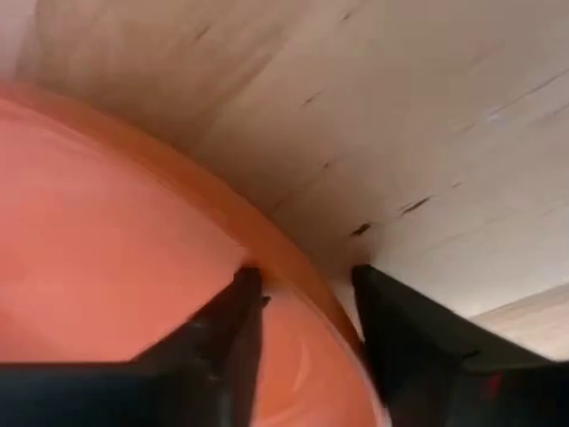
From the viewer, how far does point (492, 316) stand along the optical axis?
4.58 inches

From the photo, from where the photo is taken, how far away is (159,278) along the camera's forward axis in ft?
0.377

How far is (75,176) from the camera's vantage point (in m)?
0.098

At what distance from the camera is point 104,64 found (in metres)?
0.087

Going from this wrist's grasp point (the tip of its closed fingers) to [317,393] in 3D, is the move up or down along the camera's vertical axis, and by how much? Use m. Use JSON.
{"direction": "down", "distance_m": 0.039}

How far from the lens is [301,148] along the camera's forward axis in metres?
0.092

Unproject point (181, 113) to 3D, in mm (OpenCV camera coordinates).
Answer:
(-25, -24, 92)

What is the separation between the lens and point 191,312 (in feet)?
0.393

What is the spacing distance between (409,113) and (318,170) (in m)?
0.025

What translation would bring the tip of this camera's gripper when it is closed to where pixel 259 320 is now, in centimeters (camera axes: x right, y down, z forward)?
(-1.3, 0.4, -2.3)

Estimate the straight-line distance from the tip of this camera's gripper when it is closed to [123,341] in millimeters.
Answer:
73

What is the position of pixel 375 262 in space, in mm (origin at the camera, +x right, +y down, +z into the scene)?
(26, 14, 111)

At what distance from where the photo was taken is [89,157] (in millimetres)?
95

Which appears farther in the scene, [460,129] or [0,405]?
[460,129]

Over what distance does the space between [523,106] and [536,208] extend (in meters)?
0.027

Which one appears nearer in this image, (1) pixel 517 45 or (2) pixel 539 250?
(1) pixel 517 45

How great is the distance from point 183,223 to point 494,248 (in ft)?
0.268

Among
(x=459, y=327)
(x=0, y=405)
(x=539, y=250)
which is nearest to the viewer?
(x=0, y=405)

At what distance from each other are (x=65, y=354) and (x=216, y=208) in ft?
0.337

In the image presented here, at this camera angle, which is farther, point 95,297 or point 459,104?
point 95,297

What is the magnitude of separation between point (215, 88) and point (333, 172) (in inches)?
1.34

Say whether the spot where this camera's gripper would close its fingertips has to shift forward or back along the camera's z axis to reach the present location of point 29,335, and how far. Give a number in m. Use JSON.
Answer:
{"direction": "forward", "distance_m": 0.029}

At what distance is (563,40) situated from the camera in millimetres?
70

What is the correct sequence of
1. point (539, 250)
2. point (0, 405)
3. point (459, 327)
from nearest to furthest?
1. point (0, 405)
2. point (459, 327)
3. point (539, 250)

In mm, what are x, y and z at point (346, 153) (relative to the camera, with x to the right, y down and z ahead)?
(14, -14, 90)

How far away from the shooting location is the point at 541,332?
0.117 m

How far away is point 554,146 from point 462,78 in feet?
0.084
